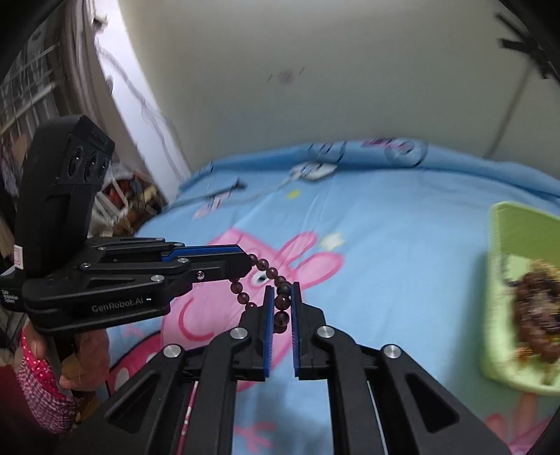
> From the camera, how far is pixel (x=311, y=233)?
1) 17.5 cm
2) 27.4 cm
2) 27.4 cm
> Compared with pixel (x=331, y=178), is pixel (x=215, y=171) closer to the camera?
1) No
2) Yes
1) No
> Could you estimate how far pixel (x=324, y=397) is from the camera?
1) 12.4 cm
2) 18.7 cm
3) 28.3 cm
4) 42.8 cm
1) 12.4 cm
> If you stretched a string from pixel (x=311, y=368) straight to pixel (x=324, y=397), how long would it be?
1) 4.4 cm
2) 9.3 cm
2) 9.3 cm
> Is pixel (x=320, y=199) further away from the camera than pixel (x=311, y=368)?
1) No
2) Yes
2) Yes
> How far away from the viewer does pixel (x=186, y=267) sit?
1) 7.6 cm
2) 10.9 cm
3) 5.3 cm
2) 10.9 cm
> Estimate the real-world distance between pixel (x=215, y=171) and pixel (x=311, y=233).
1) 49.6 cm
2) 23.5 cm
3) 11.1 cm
1) 49.6 cm
